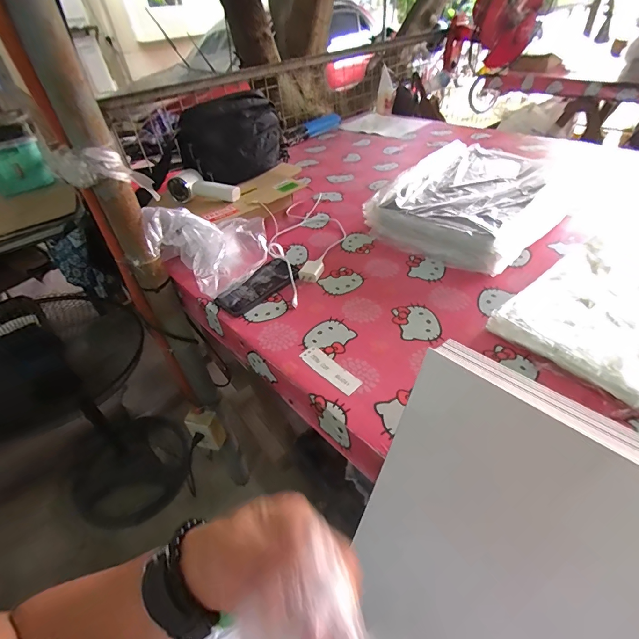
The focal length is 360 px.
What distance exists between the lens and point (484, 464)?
1.051ft

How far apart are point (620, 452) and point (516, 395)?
2.83 inches

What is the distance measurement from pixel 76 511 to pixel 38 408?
1.350 feet

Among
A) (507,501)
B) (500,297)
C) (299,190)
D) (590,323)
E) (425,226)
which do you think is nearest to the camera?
(507,501)

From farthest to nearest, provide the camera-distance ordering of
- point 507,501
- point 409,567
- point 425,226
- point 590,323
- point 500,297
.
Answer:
point 425,226
point 500,297
point 590,323
point 409,567
point 507,501

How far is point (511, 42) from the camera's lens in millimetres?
1572

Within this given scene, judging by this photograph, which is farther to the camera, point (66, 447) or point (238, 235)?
point (66, 447)

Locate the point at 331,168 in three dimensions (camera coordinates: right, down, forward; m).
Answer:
(0.037, -0.476, 1.145)

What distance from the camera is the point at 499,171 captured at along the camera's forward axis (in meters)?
0.818

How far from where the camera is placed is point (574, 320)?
1.693 feet

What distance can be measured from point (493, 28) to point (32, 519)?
265.5 cm

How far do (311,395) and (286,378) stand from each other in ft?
0.178

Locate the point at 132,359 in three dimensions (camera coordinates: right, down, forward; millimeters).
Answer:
(-501, 106, 976)

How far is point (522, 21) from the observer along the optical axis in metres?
1.490

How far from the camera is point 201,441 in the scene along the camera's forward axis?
100.9 centimetres

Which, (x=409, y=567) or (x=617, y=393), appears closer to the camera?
(x=409, y=567)

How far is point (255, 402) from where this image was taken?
1227mm

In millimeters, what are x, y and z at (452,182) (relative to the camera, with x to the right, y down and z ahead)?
(293, -301, 801)

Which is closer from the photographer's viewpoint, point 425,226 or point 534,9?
point 425,226

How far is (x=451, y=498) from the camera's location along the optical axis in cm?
34.2

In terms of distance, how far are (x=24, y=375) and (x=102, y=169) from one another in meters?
1.118

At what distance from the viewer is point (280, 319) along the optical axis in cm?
63.0

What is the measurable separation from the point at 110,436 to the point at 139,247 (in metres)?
1.107
